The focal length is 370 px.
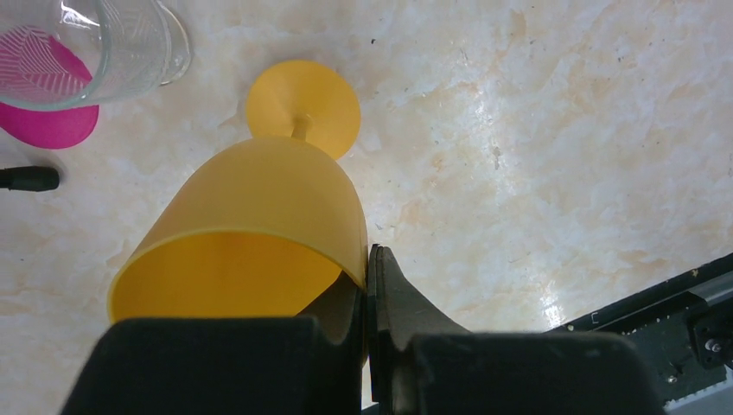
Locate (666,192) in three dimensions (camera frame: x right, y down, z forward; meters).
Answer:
(0.260, -0.013, 0.327)

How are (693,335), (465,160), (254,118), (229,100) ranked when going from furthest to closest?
(693,335)
(465,160)
(229,100)
(254,118)

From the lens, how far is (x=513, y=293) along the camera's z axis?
1.145ft

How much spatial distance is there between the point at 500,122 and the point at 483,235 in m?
0.097

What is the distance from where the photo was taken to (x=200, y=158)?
281mm

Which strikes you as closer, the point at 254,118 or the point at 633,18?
the point at 254,118

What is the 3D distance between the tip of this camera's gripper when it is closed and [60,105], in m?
0.151

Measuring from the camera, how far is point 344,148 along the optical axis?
0.255 metres

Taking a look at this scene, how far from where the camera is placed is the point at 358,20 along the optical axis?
259mm

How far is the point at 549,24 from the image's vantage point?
271 mm

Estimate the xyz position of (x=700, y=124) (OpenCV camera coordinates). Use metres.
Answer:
(0.274, -0.069, 0.308)

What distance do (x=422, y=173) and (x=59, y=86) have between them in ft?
0.756

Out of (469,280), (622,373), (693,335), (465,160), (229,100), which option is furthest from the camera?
(693,335)

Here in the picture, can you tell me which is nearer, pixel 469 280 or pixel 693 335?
pixel 469 280

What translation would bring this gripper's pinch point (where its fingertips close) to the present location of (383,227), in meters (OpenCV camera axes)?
(0.009, -0.002, 0.165)

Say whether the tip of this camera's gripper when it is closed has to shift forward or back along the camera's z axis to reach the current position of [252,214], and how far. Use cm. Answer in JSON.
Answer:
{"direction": "back", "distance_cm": 5.1}

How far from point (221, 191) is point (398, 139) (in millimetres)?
199

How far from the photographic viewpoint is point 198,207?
0.336 feet

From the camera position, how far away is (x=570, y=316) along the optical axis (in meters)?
0.364

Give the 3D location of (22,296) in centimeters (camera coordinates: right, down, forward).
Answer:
(-29.0, 7.4, 30.6)

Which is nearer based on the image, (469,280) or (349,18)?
(349,18)

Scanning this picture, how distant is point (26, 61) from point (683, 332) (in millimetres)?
566

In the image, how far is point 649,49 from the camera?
28.4 cm

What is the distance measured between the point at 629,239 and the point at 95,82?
0.408 m

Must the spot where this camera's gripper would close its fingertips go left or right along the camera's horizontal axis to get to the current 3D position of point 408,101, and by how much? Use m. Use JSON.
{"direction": "right", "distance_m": 0.027}

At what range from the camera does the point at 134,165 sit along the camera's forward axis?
0.279 meters

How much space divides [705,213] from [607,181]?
0.109m
